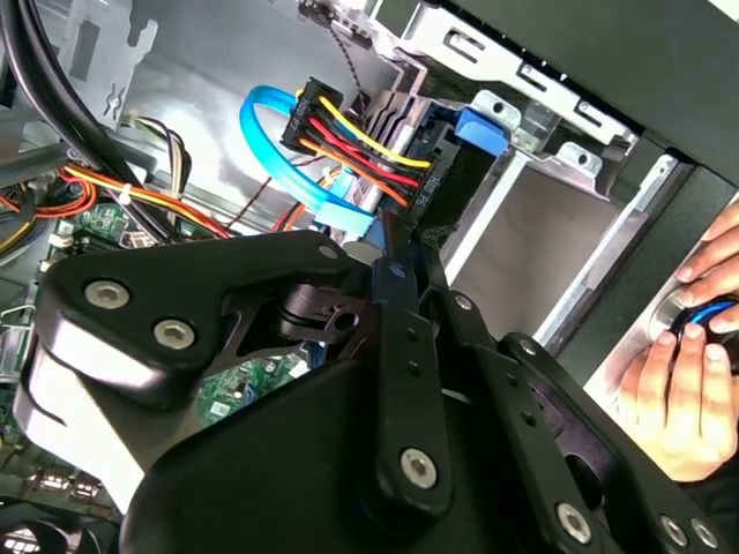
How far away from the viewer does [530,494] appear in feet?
0.217

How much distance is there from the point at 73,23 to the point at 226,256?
19.5 centimetres

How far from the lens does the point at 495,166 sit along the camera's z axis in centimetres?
16.2

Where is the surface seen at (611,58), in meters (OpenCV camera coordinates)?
(0.070, -0.063, 0.131)

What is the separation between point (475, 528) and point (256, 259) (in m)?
0.064

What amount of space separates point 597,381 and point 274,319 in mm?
380

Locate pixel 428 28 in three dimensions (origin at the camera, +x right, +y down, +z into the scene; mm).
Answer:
(17, -69, 128)

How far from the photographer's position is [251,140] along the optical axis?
0.159 metres

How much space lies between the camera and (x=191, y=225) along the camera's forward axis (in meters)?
0.294

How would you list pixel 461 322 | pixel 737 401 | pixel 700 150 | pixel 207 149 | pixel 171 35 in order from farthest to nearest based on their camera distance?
pixel 737 401
pixel 207 149
pixel 171 35
pixel 700 150
pixel 461 322

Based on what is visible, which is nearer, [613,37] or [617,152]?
[613,37]

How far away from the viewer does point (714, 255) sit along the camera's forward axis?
342 millimetres

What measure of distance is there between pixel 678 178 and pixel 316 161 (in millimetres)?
209

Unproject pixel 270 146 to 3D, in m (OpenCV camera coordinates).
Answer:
(-0.034, -0.044, 0.157)

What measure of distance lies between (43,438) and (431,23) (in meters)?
0.132

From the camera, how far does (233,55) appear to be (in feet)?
0.901

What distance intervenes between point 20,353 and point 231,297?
302 mm

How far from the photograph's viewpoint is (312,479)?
6.4cm

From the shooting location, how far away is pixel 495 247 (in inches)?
11.00

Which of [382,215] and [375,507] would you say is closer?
[375,507]

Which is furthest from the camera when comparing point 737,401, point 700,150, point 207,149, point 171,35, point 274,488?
point 737,401

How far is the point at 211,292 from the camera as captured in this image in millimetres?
82

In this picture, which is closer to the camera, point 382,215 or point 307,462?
point 307,462
